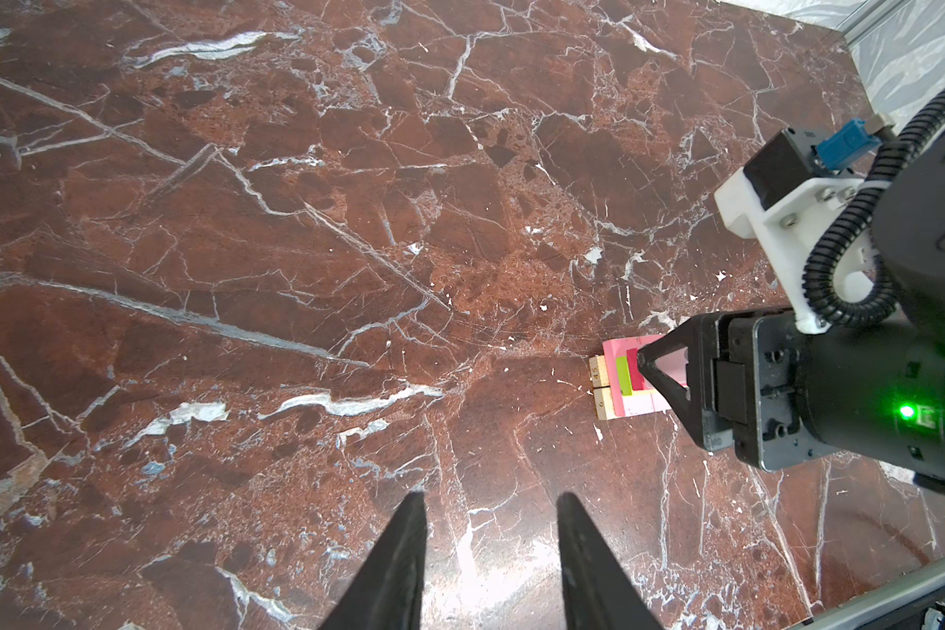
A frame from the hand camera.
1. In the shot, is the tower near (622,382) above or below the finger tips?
above
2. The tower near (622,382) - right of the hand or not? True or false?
true
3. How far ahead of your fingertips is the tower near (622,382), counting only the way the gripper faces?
17.3 cm
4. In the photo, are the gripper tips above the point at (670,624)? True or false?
true
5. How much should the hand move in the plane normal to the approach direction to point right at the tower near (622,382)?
right by 10.6 cm, then down by 8.8 cm
